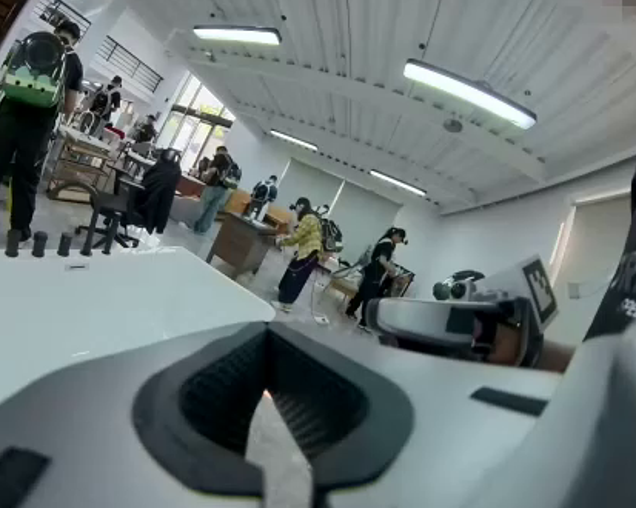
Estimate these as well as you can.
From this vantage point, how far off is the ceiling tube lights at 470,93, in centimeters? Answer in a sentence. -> The range from the camera to the ceiling tube lights at 470,93 is 148 cm.
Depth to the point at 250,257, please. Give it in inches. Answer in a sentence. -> In camera coordinates, the point at 250,257 has a depth of 105 in.
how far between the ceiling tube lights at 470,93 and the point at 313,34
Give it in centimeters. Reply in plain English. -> Straight-line distance, the ceiling tube lights at 470,93 to the point at 313,34: 159 cm.
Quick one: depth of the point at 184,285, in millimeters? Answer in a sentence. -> In camera coordinates, the point at 184,285 has a depth of 1198 mm.
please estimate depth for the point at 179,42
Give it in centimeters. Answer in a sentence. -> The range from the camera to the point at 179,42 is 217 cm.
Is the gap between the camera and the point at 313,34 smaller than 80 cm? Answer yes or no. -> no
